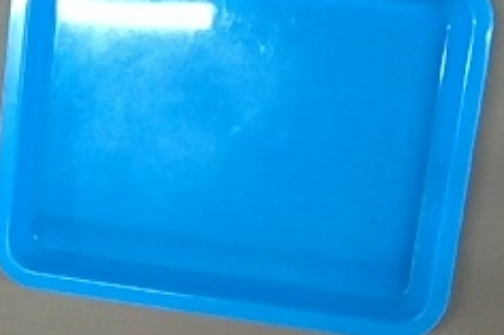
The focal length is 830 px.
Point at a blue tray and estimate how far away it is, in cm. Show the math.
Pixel: (238, 126)
Opposite edges: (2, 95), (471, 162)
Span in pixels = √((471 − 2)² + (162 − 95)²) = 474 px
True span ≈ 33.4 cm
Depth = focal length × true span ÷ span in pixels = 830 × 33.4 ÷ 474 = 58.5 cm
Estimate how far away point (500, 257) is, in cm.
61.1
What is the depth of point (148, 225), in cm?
62.2
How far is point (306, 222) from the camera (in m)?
0.61
